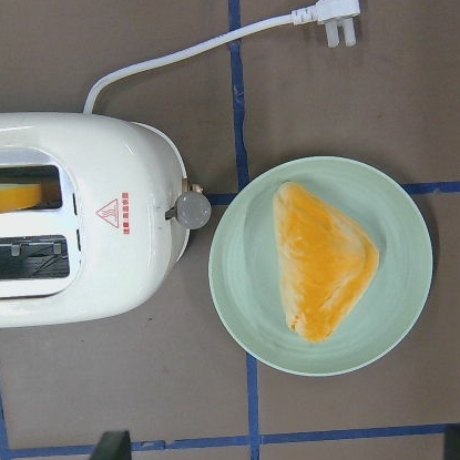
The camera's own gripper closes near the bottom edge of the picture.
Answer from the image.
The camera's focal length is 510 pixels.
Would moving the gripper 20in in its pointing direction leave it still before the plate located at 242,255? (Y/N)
N
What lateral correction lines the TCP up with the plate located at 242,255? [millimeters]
left by 17mm
